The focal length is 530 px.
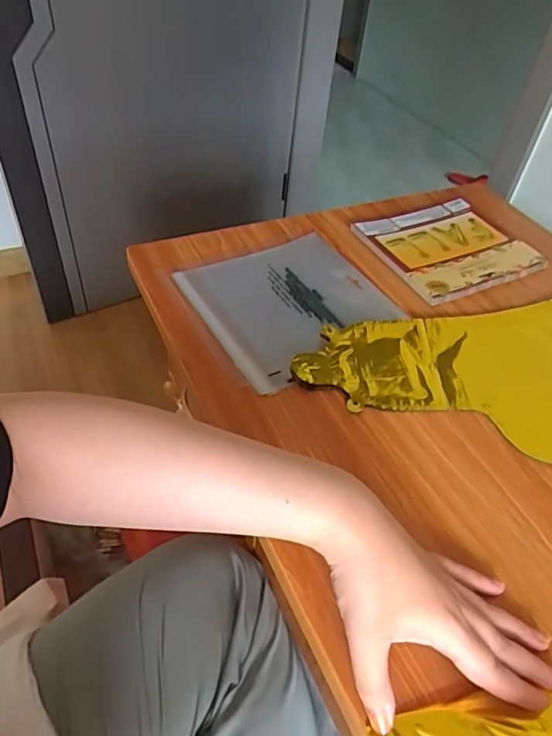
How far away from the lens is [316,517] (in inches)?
12.46

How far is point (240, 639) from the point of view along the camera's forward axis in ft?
1.57

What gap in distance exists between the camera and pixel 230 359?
19.87 inches

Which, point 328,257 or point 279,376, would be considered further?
point 328,257

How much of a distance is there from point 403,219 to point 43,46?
0.93 metres

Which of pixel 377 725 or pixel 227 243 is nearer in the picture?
pixel 377 725

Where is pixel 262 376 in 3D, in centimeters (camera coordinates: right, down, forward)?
(-1.3, 0.8, 49.2)

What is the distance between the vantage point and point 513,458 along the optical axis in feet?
1.47

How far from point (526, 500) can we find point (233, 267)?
38.5 cm

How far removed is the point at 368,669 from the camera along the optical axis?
305mm

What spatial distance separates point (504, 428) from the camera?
0.47m

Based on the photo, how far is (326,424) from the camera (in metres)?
0.47

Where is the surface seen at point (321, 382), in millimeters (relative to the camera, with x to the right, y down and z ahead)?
(42, 13, 489)

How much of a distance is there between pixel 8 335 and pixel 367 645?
5.594 feet

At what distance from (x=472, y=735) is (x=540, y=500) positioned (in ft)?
0.62

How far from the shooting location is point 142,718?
47.3cm

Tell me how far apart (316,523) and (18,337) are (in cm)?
165.7

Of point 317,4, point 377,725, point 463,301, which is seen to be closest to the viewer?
point 377,725

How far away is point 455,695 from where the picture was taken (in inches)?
12.81

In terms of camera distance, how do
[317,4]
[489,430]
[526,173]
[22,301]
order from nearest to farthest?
[489,430], [526,173], [317,4], [22,301]

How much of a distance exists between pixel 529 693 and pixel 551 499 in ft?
0.52

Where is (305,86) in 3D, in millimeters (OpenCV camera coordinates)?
(87, -822, 1532)

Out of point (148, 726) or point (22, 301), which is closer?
point (148, 726)
